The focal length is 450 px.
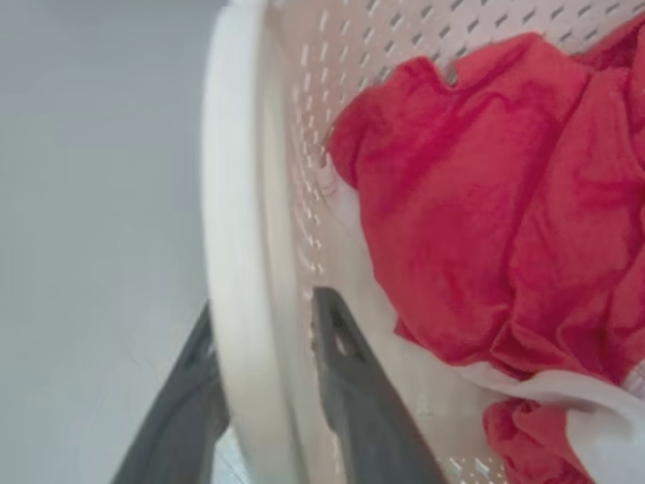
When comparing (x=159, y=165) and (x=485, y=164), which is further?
(x=159, y=165)

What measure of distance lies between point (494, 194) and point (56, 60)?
276 millimetres

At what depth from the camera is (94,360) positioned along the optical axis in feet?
0.830

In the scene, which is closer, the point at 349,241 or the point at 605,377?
the point at 605,377

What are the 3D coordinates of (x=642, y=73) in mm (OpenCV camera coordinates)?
(131, -69, 191)

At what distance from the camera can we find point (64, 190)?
266 millimetres

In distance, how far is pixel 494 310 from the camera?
0.201 metres

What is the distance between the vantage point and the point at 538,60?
0.672ft

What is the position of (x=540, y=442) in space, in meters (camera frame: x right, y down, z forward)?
(0.074, 0.069, 0.160)

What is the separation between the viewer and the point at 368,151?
223mm

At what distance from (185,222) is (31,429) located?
0.498ft

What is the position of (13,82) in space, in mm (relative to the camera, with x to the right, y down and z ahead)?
(-203, -105, 273)

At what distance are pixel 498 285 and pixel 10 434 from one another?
28.1cm

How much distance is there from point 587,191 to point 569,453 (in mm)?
103

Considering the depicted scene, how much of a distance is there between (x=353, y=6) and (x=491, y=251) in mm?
119

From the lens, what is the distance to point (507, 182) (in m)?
0.210

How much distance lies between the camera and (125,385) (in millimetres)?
250

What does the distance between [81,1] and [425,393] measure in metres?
0.313

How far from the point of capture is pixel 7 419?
24.9 centimetres

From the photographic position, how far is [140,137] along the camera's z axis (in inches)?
10.53
